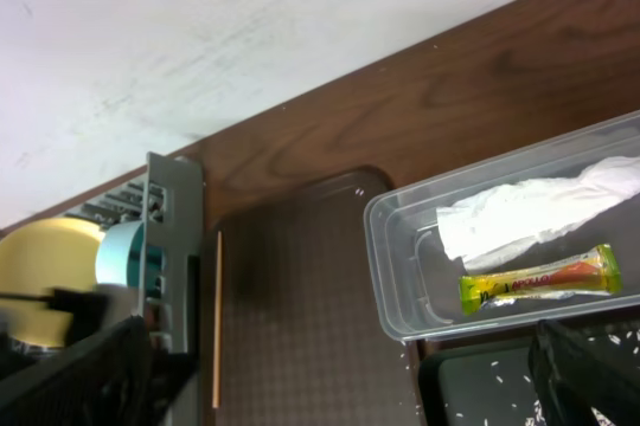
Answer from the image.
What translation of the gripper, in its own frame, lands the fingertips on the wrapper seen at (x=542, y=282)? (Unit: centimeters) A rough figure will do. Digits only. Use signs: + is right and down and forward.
19, 13, 22

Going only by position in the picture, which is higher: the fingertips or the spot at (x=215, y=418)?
the fingertips

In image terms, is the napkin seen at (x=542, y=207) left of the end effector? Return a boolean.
false

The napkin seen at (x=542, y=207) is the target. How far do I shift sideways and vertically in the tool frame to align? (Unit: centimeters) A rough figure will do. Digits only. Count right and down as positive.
19, 7

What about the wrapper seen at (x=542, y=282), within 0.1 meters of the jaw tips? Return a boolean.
false

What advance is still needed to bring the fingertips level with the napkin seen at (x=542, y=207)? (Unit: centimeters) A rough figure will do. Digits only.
26

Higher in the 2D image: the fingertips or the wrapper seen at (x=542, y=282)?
the wrapper seen at (x=542, y=282)

